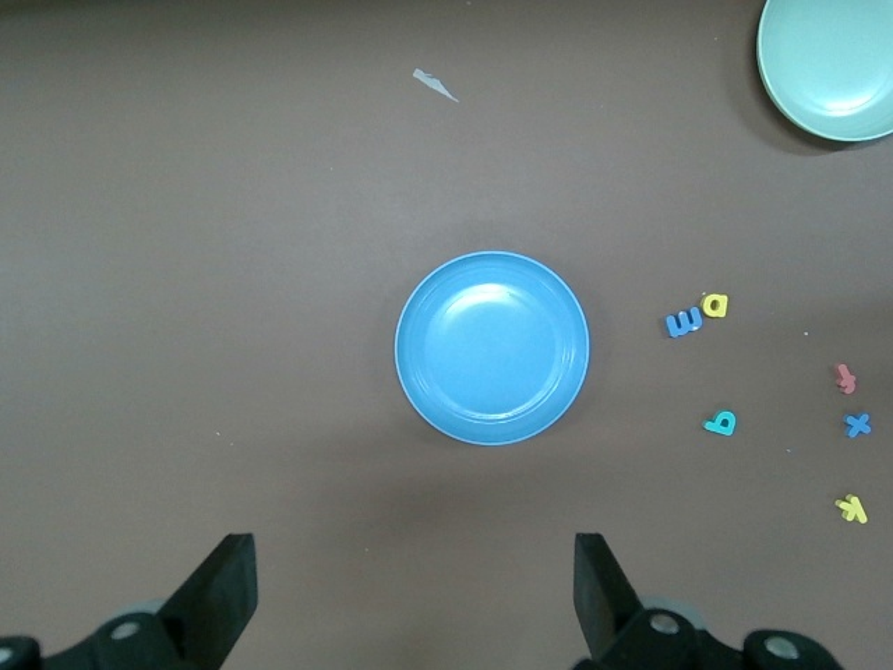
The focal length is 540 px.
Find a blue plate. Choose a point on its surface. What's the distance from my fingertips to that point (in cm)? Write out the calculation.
Where the fingertips would meet: pixel (417, 545), depth: about 16.4 cm
Blue plate: pixel (491, 345), depth: about 56.4 cm
Forward = object depth - fingertip depth = 56.4 - 16.4 = 40.0 cm
Right of the fingertips: about 5.3 cm
Down from the fingertips: about -5.8 cm
Distance = sqrt(forward^2 + right^2 + down^2) = sqrt(40.0^2 + 5.3^2 + (-5.8)^2) = 40.8 cm
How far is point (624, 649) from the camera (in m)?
0.097
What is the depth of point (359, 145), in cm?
55.7
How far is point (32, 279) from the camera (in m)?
0.558
